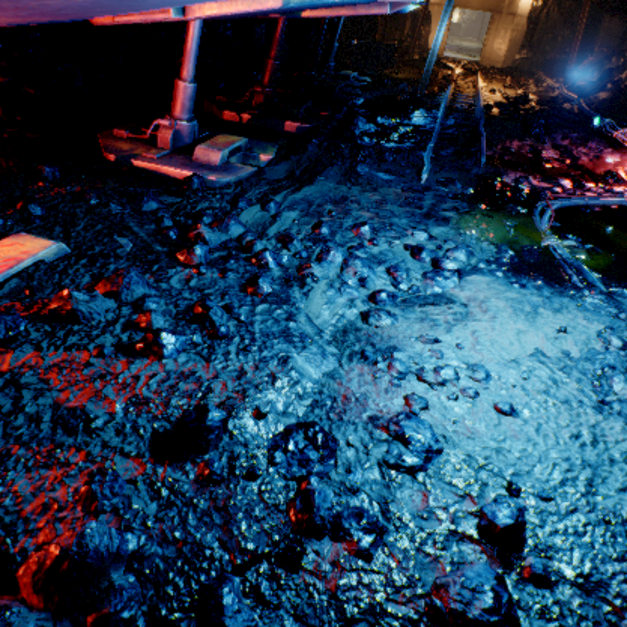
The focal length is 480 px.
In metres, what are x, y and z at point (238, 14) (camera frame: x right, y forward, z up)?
(-0.73, 4.37, 2.92)

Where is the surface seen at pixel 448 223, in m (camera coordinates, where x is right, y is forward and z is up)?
(1.54, 5.42, 1.05)

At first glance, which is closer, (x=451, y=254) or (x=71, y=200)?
(x=71, y=200)

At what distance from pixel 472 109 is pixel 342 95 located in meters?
3.88

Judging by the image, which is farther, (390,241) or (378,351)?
(390,241)

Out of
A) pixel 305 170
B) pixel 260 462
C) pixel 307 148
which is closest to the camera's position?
pixel 260 462

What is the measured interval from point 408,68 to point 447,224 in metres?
15.0

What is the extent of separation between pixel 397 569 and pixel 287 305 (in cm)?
186

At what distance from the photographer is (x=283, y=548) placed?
2115 mm

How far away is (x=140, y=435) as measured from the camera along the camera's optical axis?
2361mm

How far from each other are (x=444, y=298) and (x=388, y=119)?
22.6 ft

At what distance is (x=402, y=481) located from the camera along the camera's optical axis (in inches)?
96.3

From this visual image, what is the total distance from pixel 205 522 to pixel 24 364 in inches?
51.3

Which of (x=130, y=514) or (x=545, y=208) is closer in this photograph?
(x=130, y=514)

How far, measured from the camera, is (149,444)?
91.8 inches

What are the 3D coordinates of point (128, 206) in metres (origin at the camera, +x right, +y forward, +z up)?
(-1.73, 4.39, 1.01)

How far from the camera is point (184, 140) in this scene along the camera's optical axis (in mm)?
5800

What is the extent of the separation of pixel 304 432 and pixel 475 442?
3.09 feet

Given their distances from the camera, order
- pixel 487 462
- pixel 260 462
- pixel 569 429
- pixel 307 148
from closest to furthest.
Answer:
pixel 260 462 < pixel 487 462 < pixel 569 429 < pixel 307 148

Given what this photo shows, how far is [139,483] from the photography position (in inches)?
85.6

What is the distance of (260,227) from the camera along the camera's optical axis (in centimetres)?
466

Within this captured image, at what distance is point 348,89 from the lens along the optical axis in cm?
1074

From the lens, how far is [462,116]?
10561 mm
